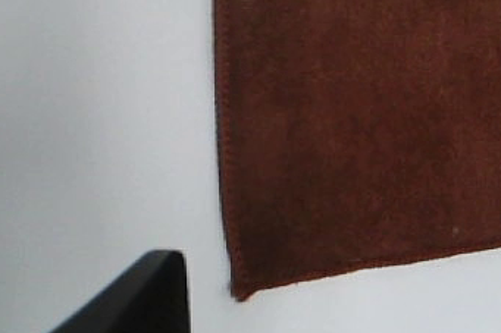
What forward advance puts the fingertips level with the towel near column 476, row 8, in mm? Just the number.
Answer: 194
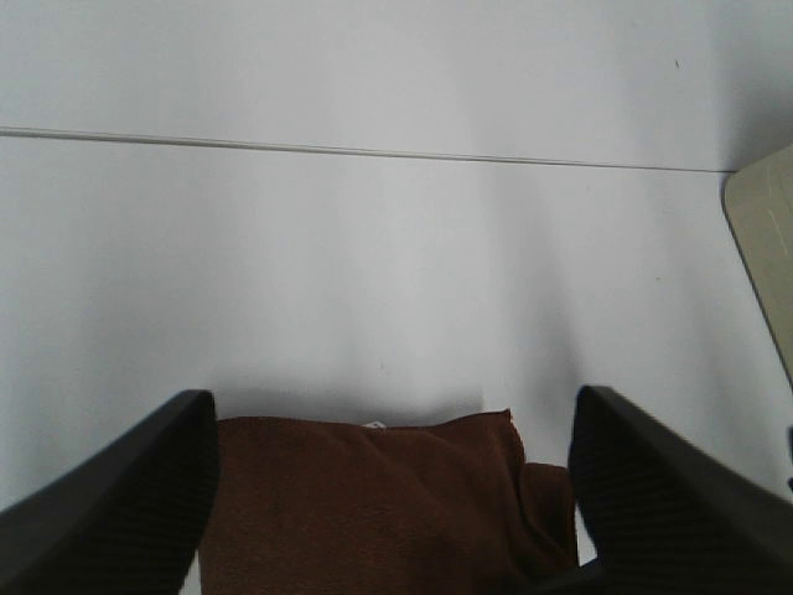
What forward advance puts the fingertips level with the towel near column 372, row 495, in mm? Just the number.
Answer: 114
